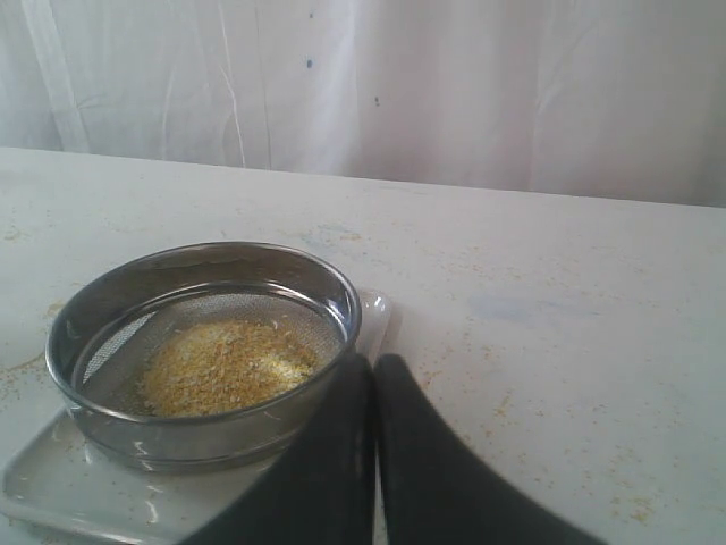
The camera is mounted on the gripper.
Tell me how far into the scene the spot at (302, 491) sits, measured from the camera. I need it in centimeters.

7.0

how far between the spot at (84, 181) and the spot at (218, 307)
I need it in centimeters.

43.5

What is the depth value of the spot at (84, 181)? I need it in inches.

31.1

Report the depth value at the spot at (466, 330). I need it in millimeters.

456

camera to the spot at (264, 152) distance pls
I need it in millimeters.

884

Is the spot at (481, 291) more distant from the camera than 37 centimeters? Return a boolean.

true

